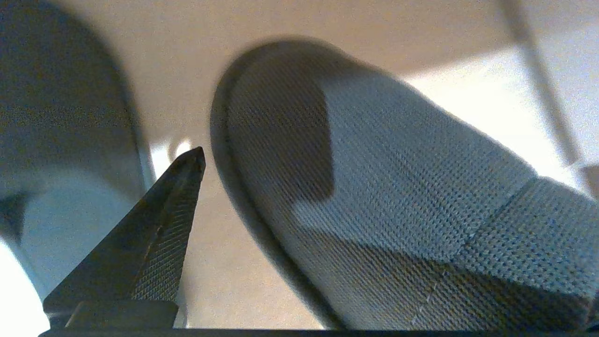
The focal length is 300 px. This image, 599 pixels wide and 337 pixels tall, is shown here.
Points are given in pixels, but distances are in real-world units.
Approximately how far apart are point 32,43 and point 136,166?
0.10 metres

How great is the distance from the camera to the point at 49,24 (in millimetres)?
186

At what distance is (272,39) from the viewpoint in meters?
0.22

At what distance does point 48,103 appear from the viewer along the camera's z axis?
0.18 meters

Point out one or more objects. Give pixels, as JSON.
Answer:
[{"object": "grey-blue knit slipper", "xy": [398, 186]}]

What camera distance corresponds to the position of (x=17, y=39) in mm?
179

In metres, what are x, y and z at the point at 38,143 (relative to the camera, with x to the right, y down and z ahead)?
(-0.157, -0.016, 0.178)

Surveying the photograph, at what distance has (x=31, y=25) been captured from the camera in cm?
18.2

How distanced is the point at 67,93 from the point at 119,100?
30 millimetres

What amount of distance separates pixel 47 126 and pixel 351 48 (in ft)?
0.69

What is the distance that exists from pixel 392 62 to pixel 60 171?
24.4 cm

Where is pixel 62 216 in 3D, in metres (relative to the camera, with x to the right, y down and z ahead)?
(-0.141, 0.028, 0.177)

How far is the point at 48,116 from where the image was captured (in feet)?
0.59

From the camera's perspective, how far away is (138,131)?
19.0 centimetres

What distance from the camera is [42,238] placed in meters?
0.17
